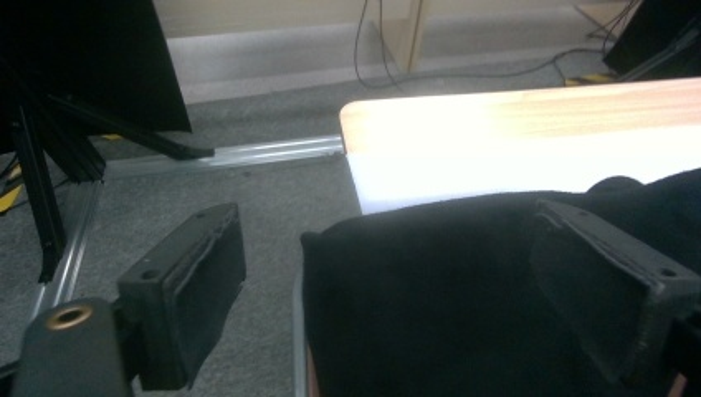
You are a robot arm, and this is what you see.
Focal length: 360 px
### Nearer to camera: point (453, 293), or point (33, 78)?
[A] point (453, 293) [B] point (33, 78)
A

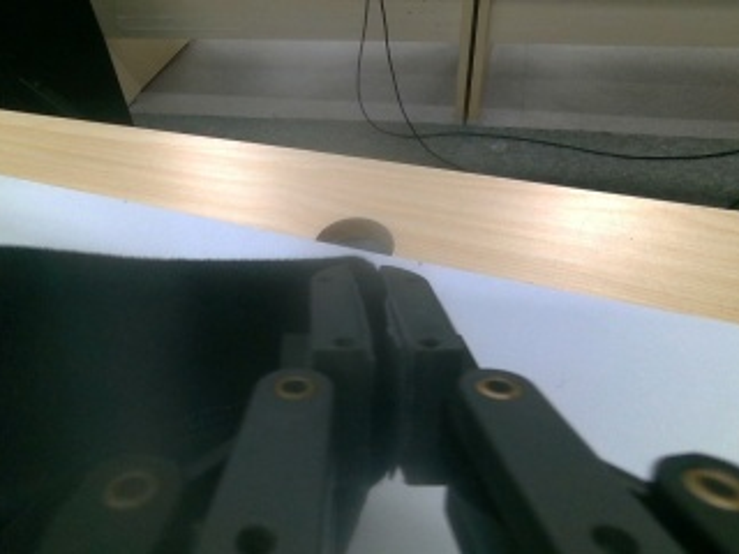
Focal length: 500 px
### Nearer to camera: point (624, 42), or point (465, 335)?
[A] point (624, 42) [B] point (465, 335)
B

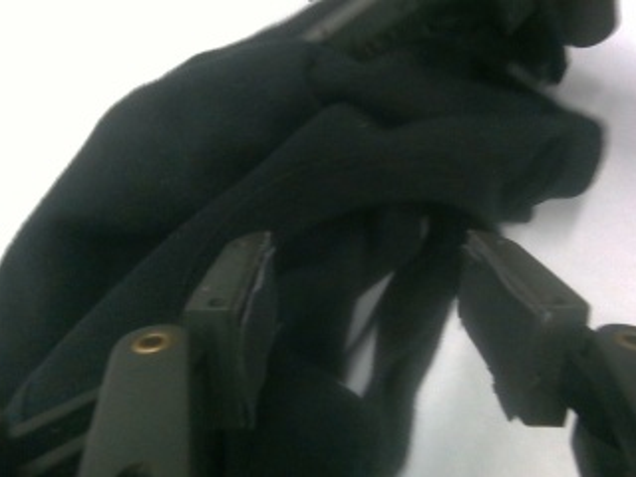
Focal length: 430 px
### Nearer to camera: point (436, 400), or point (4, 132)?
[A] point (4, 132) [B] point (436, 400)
B

